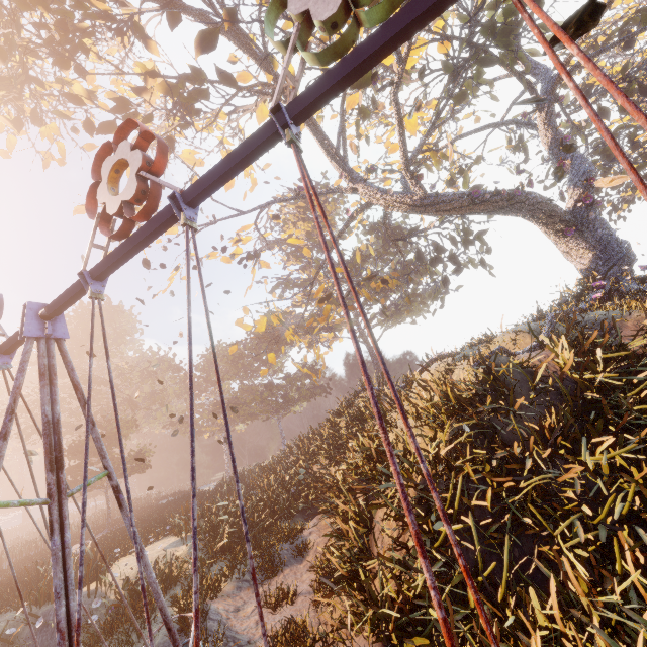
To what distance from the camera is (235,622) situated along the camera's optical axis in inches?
331

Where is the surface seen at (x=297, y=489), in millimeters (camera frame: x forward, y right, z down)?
(16766, -1336, 8619)

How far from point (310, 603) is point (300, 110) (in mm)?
10616

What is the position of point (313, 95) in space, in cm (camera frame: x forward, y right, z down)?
(216, -6, -152)

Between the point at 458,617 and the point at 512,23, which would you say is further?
the point at 512,23

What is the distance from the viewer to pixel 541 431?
6578 mm

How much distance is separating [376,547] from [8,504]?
6630 millimetres

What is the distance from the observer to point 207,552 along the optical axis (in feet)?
40.7

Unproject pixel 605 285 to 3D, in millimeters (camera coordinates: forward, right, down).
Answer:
(11891, 10349, -1393)

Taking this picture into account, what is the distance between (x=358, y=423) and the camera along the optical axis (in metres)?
15.8

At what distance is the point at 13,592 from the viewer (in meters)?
13.0

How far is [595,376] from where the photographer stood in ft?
21.5

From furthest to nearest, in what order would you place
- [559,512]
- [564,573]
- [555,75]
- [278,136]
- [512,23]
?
[555,75]
[512,23]
[559,512]
[564,573]
[278,136]

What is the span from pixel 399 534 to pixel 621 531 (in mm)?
3932

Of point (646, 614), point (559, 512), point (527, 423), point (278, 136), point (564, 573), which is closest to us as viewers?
point (278, 136)

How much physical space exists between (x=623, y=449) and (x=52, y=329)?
845cm

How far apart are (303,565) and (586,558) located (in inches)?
338

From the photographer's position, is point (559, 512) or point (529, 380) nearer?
point (559, 512)

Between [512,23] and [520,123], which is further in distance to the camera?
[520,123]

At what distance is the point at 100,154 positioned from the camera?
3.46 m

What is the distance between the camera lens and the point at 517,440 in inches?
268

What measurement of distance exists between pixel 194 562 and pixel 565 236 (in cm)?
1761

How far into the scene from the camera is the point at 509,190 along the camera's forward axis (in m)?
12.7
